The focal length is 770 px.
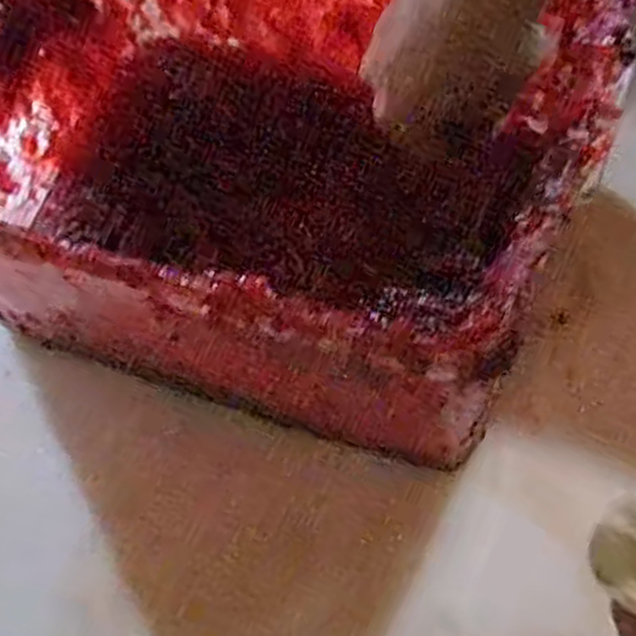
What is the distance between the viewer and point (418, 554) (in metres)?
0.434

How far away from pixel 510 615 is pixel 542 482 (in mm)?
78

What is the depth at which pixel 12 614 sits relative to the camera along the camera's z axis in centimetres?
47.3

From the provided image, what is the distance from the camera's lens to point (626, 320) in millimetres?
475

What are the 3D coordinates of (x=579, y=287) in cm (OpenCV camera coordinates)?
(17.2, -1.9, 48.1)

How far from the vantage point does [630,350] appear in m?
0.472

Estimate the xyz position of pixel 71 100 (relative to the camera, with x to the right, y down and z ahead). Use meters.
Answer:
(-0.164, -0.148, 0.553)

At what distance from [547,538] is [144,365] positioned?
0.859 ft

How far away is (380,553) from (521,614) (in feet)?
0.284

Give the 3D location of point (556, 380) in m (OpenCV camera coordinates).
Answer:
(0.153, 0.040, 0.470)

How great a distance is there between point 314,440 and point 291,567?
76 millimetres

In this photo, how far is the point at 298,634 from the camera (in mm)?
415

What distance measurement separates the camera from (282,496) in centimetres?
45.7

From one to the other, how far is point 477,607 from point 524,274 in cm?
20.6

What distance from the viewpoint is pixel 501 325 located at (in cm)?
48.0

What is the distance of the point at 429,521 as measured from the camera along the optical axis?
1.450 feet

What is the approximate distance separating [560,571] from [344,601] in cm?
12.4

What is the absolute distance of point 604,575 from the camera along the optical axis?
340mm
